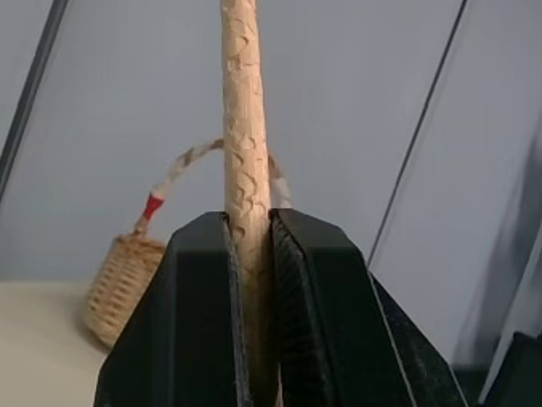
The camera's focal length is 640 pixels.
(1) For this image, determine the depth of the surface at (456, 386). Give it in centimeters. A rough figure will do.
Solution: 7 cm
(2) For this image, determine the depth of the surface at (260, 130). Give it in centimeters. A rough figure will do.
Solution: 10 cm
(3) For this image, determine the depth of the surface at (72, 10). Give it in centimeters. A rough figure will do.
Solution: 95 cm
(4) For this image, determine the depth of the surface at (324, 295). Give it in centimeters. A rough figure will do.
Solution: 7 cm
(5) For this image, determine the depth of the surface at (7, 185). Give it in centimeters. A rough figure will do.
Solution: 95 cm
